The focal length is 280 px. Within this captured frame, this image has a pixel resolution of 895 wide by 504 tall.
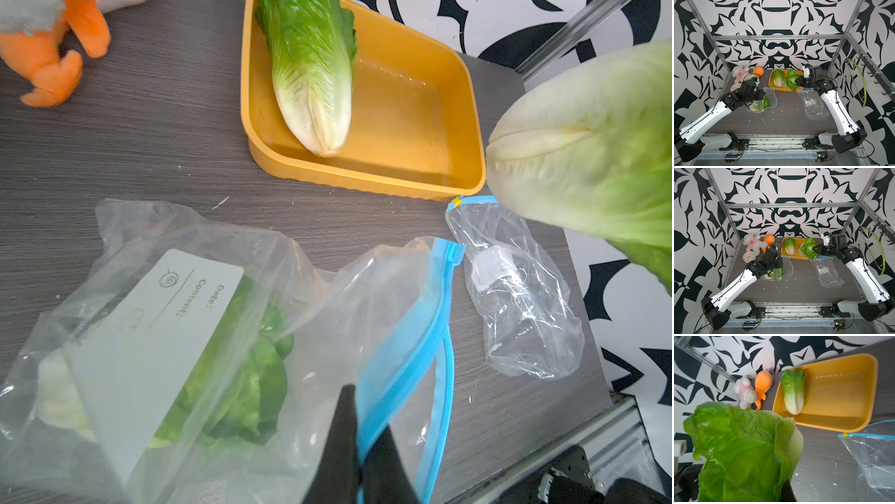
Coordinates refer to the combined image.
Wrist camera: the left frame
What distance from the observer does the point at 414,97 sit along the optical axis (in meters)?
0.469

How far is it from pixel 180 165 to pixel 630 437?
0.863 m

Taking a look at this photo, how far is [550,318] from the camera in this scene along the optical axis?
45.0 cm

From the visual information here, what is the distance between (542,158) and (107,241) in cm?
36.4

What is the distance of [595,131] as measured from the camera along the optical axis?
0.138m

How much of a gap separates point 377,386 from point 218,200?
30.4 centimetres

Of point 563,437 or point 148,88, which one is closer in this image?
point 148,88

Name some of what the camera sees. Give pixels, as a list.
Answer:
- zipper bag [336,305]

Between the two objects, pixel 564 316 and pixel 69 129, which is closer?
pixel 69 129

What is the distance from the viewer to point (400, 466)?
64 mm

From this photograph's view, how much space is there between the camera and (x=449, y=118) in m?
0.457

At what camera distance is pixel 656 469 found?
20.32 inches

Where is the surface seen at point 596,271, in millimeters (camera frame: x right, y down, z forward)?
(571, 38, 578)

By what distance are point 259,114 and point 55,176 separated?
0.209m

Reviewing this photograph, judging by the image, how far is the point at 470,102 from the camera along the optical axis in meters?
0.421

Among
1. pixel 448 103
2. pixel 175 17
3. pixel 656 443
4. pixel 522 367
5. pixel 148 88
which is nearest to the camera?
pixel 148 88

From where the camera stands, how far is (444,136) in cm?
46.3

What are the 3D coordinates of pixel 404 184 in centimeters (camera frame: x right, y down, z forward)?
(9.0, -8.2, 35.7)
